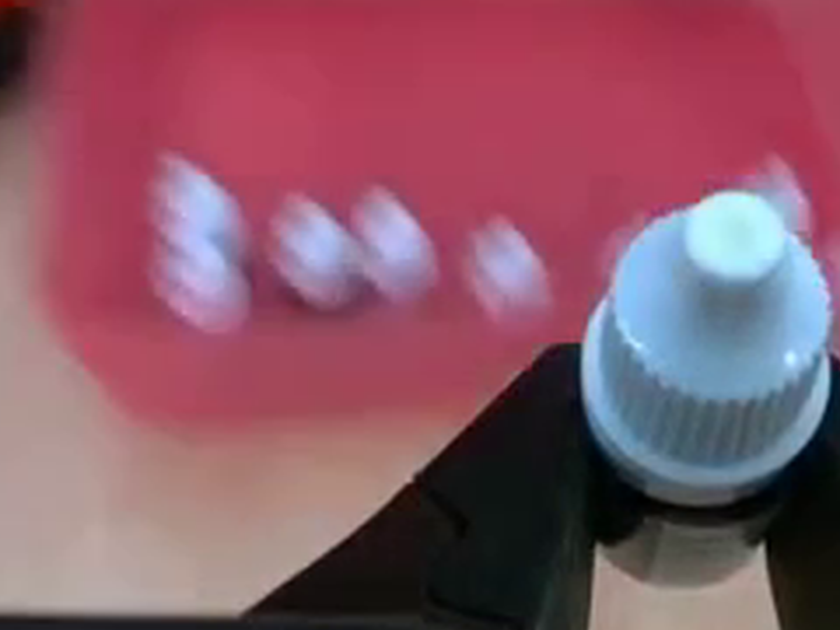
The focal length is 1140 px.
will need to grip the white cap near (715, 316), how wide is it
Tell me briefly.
Width-wise, the white cap near (715, 316) comes in at 2.0 cm.
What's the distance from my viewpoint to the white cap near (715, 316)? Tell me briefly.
Measured from the camera, the white cap near (715, 316) is 7.4 cm away.
